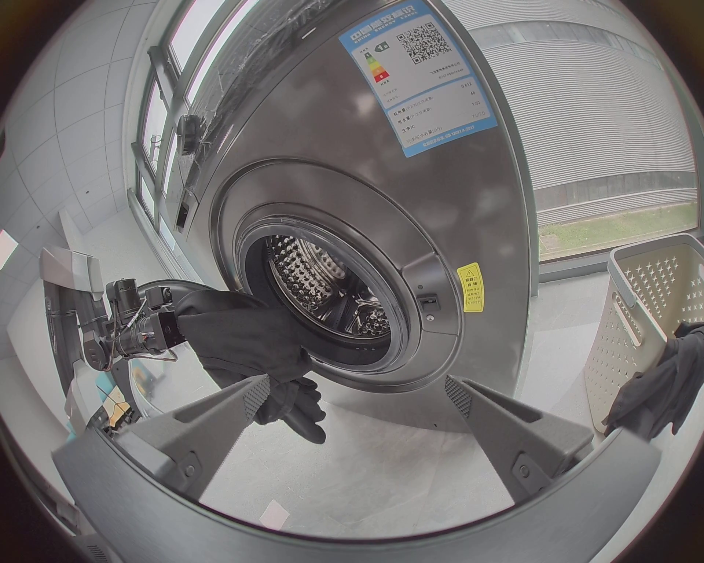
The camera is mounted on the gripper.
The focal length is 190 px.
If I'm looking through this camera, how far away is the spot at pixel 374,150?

12.3 cm

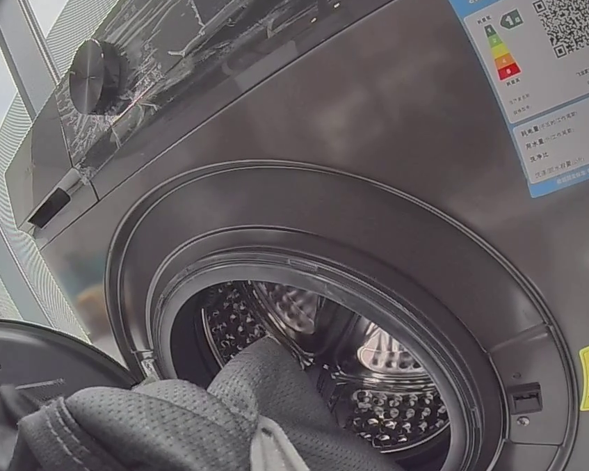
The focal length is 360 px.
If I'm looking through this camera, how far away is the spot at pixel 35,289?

202.5 cm

